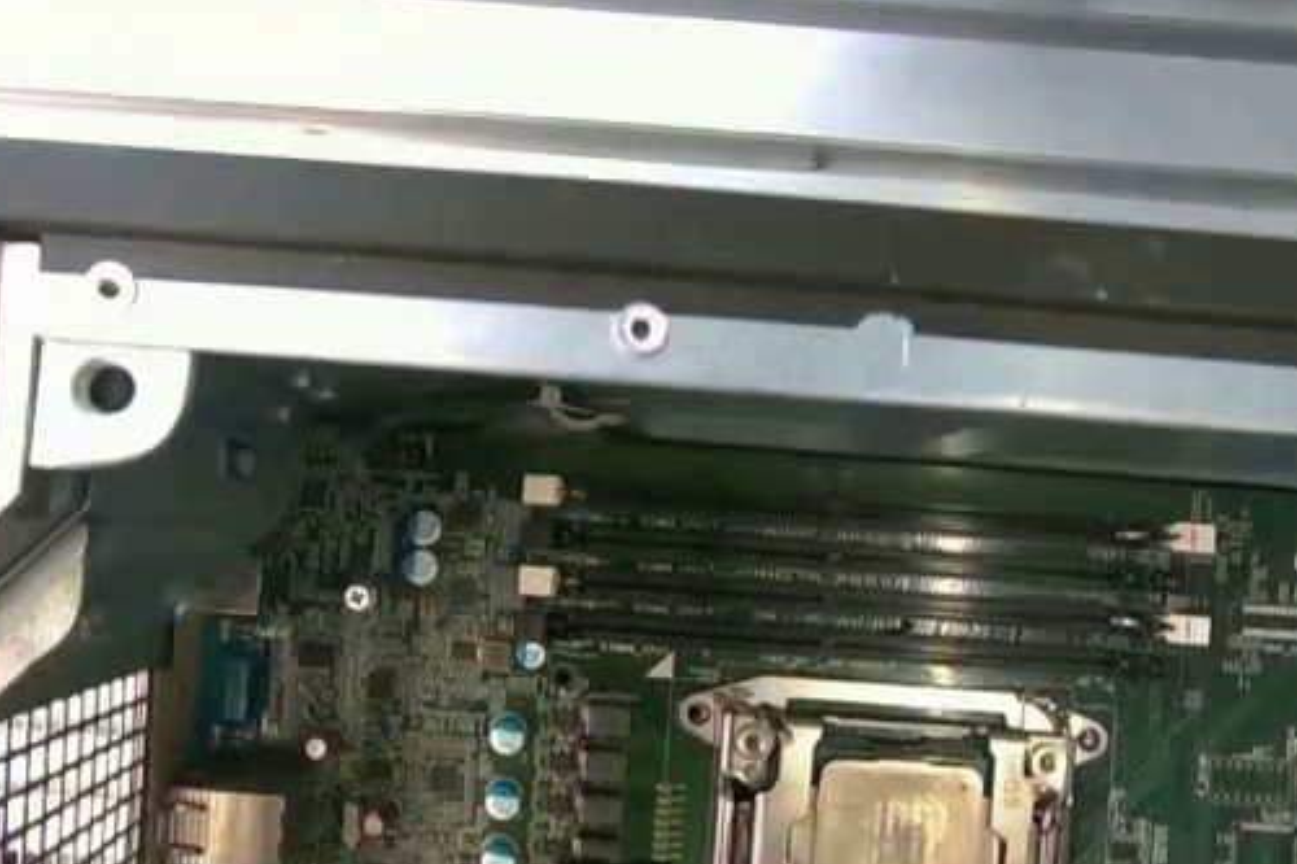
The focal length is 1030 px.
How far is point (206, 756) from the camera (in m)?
0.231
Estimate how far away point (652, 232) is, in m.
0.095
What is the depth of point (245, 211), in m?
0.095
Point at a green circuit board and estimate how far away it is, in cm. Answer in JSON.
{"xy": [1249, 831], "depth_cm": 24.5}
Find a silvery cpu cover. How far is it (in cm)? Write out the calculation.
Pixel: (891, 714)
Opposite edges: (710, 817), (1064, 846)
Size in the image = √((1064 − 710)² + (846 − 817)²) = 355 px
Real size ≈ 8.3 cm
Distance from the camera = focal length × real size / size in the image = 1030 × 8.3 / 355 = 24.1 cm
